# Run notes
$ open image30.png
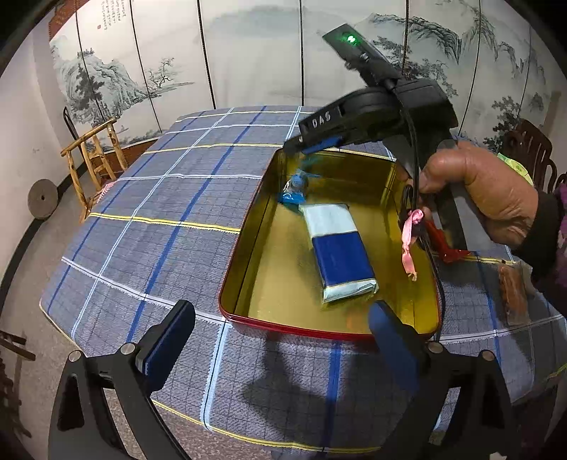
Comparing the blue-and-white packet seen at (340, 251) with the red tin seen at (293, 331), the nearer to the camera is the red tin.
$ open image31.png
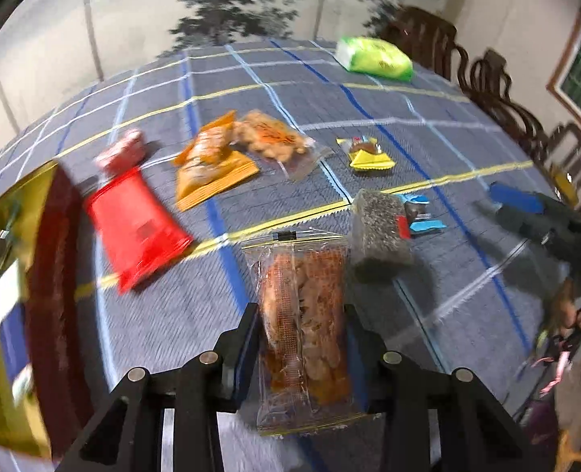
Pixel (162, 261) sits 14.8 cm from the camera.
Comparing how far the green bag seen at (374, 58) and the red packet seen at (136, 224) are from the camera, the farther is the green bag.
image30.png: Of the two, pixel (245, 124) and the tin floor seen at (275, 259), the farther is pixel (245, 124).
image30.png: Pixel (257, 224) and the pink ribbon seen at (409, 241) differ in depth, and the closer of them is the pink ribbon seen at (409, 241).
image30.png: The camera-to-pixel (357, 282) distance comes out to 19.2 cm.
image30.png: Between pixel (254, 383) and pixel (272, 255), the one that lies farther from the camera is pixel (272, 255).
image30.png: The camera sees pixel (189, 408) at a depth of 13.7 cm.
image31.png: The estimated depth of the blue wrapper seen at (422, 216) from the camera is 16.8 cm.
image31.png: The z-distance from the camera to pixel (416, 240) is 18.4 cm.
